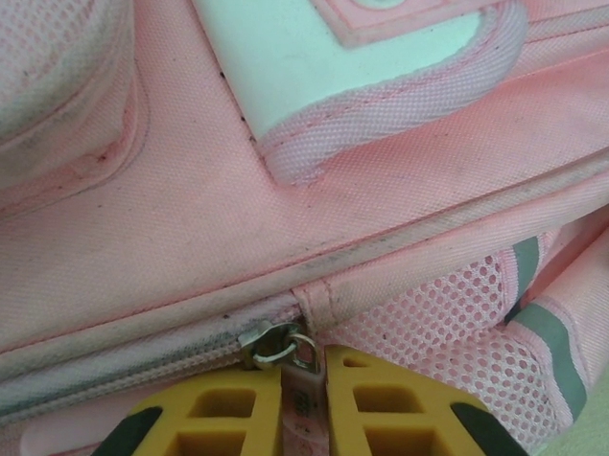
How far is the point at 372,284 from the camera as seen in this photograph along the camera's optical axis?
0.261 feet

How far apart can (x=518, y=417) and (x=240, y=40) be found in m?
0.11

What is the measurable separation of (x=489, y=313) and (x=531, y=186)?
3.4cm

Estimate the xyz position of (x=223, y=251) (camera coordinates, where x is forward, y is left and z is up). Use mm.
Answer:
(75, 16, -5)

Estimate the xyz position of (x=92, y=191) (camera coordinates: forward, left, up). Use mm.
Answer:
(76, 43, 8)

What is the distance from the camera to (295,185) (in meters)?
0.08

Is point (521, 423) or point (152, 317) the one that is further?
point (521, 423)

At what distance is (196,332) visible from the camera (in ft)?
0.24

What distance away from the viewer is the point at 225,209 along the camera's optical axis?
0.253 ft

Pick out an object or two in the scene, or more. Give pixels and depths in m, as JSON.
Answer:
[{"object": "backpack", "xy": [190, 218], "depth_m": 0.076}, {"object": "metal slider", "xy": [276, 346], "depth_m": 0.075}]

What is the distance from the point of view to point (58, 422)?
76 mm

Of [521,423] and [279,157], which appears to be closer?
[279,157]

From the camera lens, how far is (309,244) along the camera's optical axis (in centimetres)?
7.7

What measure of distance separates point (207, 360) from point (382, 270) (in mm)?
40

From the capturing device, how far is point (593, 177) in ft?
0.29

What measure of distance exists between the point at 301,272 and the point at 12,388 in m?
0.06

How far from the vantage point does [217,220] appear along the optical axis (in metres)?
0.08
